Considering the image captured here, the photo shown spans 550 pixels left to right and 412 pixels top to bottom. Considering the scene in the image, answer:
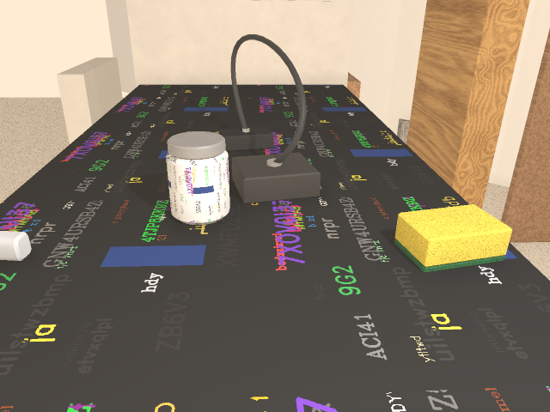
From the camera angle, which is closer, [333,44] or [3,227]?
[3,227]

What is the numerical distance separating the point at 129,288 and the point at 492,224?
0.368 meters

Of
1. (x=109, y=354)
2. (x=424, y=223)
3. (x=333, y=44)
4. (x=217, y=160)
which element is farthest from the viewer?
(x=333, y=44)

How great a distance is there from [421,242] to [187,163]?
26.2 cm

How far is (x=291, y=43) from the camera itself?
132.6cm

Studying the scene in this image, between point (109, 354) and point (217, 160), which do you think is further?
point (217, 160)

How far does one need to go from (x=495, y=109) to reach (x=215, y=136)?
1.247m

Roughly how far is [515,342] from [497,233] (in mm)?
126

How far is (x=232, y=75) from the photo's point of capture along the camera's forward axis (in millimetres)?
809

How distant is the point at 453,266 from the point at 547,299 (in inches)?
3.37

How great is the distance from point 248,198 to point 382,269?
0.209 m

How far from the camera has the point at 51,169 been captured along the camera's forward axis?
0.700 meters

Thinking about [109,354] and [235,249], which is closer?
[109,354]

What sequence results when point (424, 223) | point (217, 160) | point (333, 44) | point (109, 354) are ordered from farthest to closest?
point (333, 44) > point (217, 160) > point (424, 223) > point (109, 354)

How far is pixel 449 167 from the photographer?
1.601 meters

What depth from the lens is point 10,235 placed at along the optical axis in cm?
45.5

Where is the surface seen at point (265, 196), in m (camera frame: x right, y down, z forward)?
(-0.012, -0.012, 0.596)

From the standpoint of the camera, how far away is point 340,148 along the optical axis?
31.91 inches

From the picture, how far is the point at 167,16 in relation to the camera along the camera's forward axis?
1277mm

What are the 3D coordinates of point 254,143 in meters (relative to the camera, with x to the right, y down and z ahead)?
(-0.036, -0.110, 0.794)

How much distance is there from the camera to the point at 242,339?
0.362 m

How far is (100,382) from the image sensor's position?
320mm

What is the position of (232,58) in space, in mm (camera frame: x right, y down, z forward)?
(-75, -260, 797)
